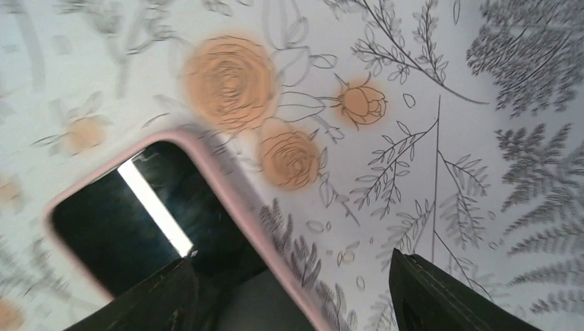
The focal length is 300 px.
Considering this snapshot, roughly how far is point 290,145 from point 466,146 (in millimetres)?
80

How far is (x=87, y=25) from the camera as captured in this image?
11.6cm

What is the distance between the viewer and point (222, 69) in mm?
122

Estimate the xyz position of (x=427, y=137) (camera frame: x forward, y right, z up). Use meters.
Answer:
(0.132, 0.060, 0.014)

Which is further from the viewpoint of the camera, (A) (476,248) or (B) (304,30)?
(A) (476,248)

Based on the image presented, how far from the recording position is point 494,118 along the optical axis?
131mm

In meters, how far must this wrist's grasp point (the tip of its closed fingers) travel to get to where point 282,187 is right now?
0.048

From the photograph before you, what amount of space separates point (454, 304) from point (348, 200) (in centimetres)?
7.7

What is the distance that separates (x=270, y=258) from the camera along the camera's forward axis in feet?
0.464

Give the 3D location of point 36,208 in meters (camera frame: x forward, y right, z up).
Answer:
(0.134, -0.117, -0.018)

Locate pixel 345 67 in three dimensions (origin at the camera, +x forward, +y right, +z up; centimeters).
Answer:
(12.3, 2.2, 4.2)

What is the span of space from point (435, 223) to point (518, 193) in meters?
0.041

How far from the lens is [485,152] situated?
135mm

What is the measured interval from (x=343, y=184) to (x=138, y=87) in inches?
3.85

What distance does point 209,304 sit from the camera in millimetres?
144

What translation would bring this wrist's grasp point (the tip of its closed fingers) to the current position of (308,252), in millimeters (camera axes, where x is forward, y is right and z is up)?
(49, 6, -7)

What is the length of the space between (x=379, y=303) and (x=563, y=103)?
0.416 feet

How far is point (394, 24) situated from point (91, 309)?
19.6 cm

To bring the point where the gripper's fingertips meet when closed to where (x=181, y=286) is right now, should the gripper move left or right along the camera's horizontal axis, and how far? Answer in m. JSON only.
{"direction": "left", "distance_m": 0.034}

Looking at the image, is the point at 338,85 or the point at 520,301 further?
the point at 520,301

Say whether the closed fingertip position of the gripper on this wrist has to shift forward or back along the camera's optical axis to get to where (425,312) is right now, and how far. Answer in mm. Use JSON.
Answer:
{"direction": "back", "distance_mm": 21}

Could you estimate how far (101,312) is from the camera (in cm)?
6.1

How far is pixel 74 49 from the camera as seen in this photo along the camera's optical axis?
0.387 ft

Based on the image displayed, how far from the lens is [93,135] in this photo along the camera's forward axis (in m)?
0.127

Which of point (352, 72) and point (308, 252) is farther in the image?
point (308, 252)
